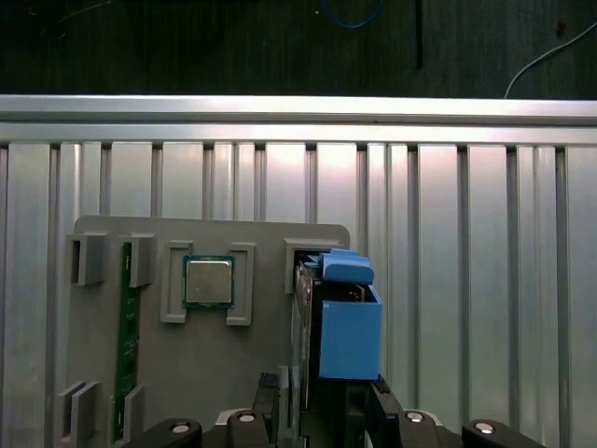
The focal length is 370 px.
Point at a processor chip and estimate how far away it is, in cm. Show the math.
Pixel: (208, 279)
Opposite edges: (208, 256), (208, 305)
Size in pixels = 305 - 256 = 49 px
Actual size ≈ 3.5 cm
Depth = focal length * actual size / size in pixels = 370 * 3.5 / 49 = 26.4 cm
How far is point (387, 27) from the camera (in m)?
1.127
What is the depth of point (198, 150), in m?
0.285
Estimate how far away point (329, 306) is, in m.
0.125
